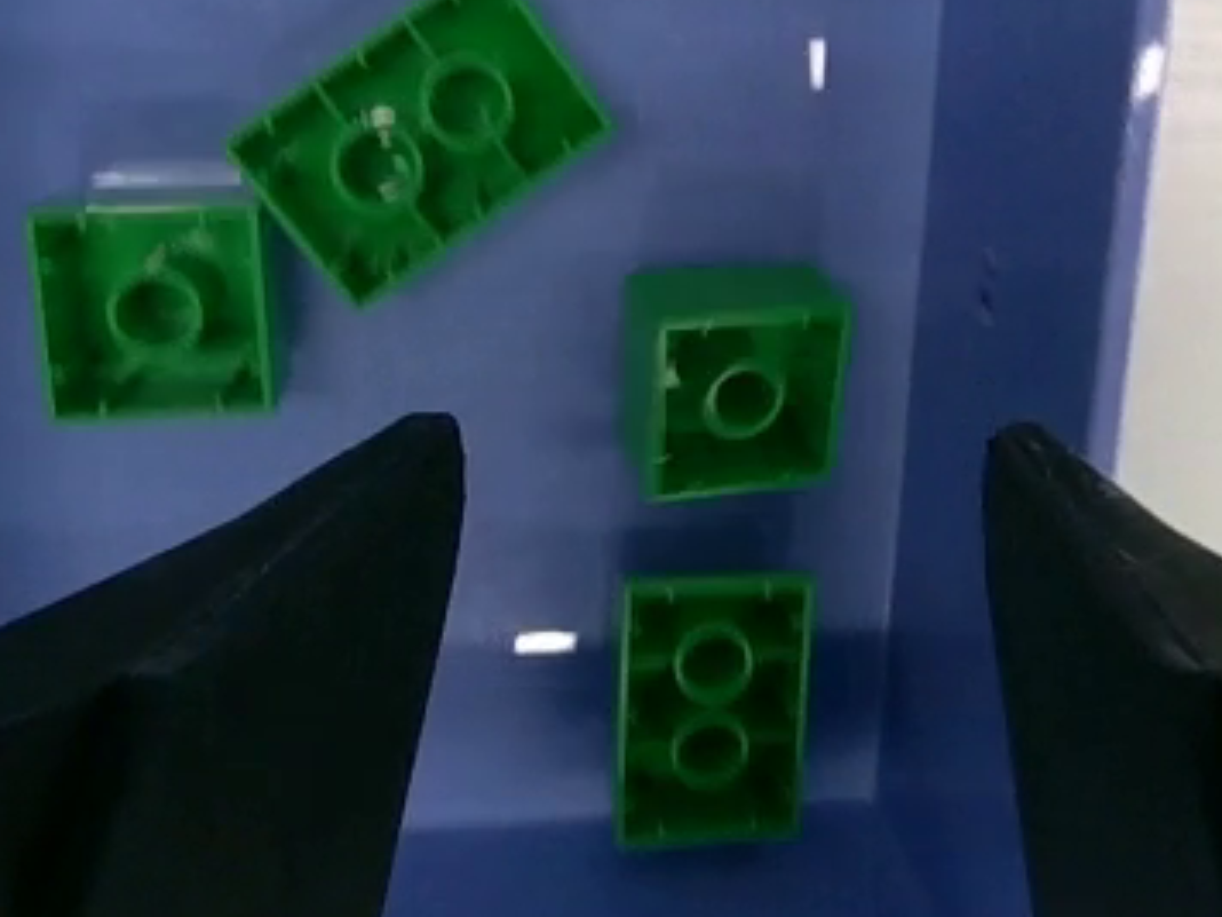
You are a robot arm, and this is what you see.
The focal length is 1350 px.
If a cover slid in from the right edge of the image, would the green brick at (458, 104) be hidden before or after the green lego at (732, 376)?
After
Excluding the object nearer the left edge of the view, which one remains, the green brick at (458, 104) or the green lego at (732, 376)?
The green lego
